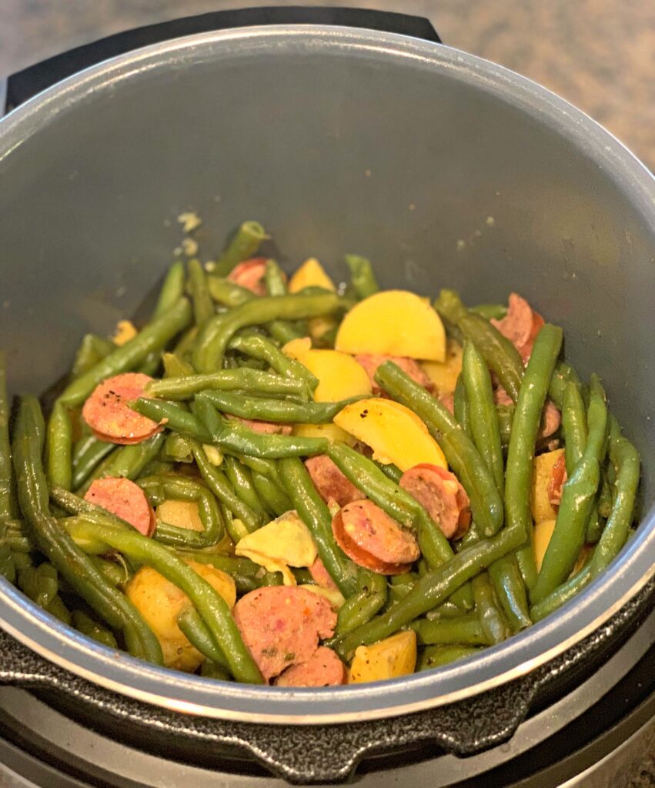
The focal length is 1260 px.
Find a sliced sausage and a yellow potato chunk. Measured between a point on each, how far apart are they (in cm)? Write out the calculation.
Sliced sausage: at (283, 626), depth: about 42.8 cm
Yellow potato chunk: at (393, 327), depth: about 51.6 cm
Offset in the image plane: about 11.4 cm
Depth offset = 51.6 - 42.8 = 8.8 cm
Total distance = sqrt(offset in the image plane^2 + depth offset^2) = sqrt(11.4^2 + 8.8^2) = 14.4 cm
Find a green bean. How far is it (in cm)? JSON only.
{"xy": [527, 441], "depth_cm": 45.9}
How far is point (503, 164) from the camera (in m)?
0.494
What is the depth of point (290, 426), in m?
0.477
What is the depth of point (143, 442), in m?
0.482
